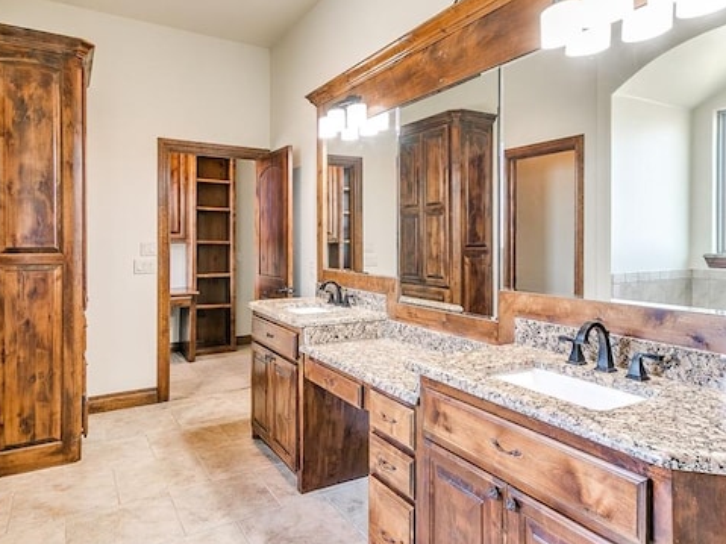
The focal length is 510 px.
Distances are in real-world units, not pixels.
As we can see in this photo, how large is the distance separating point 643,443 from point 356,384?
131 cm

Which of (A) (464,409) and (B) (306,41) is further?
(B) (306,41)

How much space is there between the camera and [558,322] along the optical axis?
1.90 m

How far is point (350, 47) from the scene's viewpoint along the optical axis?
339 centimetres

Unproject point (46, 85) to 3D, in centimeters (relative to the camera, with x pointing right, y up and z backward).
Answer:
(-188, 111, -297)

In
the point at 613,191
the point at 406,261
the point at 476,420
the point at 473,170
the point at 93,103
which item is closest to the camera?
the point at 476,420

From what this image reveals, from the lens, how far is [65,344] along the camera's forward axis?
10.1 feet

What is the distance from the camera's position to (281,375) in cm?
290

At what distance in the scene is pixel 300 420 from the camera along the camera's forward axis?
8.84ft

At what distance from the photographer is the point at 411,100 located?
2.71 m

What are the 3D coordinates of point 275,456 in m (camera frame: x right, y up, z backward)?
(-0.55, -1.14, -3.19)

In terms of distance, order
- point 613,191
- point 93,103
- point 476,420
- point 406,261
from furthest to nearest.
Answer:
1. point 93,103
2. point 406,261
3. point 613,191
4. point 476,420

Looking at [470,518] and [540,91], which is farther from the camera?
[540,91]

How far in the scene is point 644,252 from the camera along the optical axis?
168 centimetres

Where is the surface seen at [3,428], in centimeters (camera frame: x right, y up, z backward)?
(-209, -90, -298)

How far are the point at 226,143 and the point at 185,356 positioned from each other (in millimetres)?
2559

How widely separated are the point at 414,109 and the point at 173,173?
12.4 feet

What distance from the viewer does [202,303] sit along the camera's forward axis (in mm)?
6076

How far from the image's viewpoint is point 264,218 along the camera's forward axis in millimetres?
4615

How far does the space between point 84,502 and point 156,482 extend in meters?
0.36

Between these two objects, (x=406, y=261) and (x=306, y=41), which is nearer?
(x=406, y=261)

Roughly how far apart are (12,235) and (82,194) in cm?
44

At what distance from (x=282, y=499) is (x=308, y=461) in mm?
224
